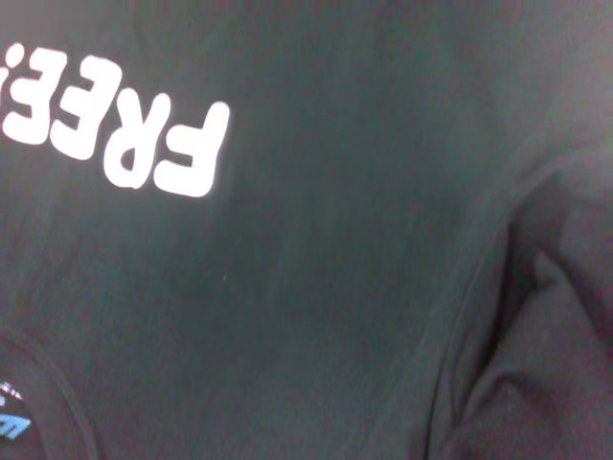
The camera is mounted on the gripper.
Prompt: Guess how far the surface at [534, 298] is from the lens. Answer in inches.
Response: approximately 8.4 inches

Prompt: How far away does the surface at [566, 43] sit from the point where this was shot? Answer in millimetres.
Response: approximately 222 millimetres

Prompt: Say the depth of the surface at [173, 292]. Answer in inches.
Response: approximately 10.9 inches

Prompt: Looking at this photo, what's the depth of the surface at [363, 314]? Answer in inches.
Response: approximately 9.4 inches

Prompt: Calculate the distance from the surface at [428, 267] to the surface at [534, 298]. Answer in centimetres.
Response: approximately 4.1 centimetres

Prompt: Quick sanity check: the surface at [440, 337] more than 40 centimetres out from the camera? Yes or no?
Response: no

